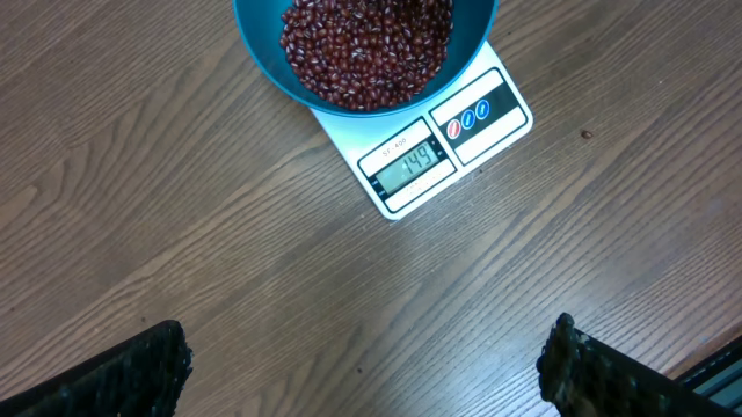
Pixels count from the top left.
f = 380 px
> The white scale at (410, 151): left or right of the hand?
right
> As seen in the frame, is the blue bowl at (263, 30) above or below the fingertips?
Above.
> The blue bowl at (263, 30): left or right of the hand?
left
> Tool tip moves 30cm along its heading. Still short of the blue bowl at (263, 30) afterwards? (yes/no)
No.
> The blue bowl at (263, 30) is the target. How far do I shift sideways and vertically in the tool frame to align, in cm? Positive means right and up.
(-8, 7)
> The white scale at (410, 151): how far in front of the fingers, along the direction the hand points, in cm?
24
